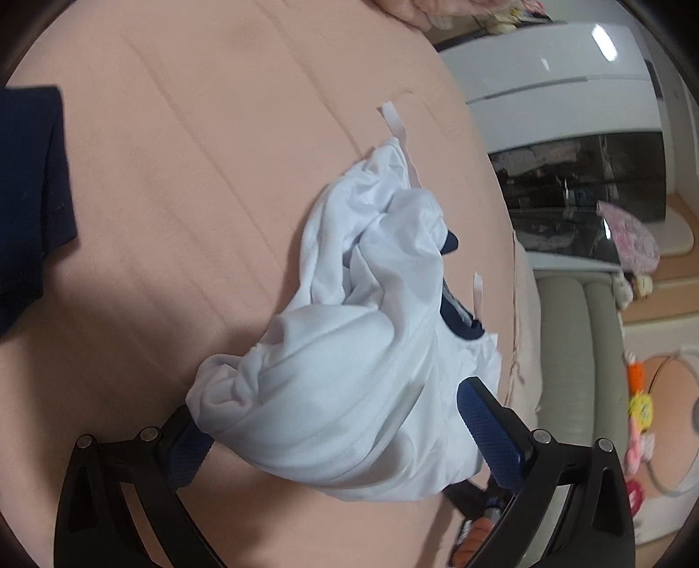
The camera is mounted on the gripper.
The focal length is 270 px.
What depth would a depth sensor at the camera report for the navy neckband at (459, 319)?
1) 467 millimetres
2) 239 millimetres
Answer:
2
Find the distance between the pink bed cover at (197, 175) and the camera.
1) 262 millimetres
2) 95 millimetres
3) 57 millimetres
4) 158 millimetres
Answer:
2
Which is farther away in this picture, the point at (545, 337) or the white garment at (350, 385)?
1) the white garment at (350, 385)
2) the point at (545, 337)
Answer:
2
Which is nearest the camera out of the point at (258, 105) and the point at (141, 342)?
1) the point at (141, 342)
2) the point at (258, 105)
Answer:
1
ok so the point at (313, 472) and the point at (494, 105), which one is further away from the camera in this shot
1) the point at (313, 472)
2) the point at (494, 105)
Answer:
2
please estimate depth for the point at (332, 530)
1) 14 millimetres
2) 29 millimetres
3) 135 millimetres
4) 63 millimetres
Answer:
3
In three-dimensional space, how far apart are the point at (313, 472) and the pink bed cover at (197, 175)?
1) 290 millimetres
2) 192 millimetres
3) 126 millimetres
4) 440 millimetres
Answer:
3
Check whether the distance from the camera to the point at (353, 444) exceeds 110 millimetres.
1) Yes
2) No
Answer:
2
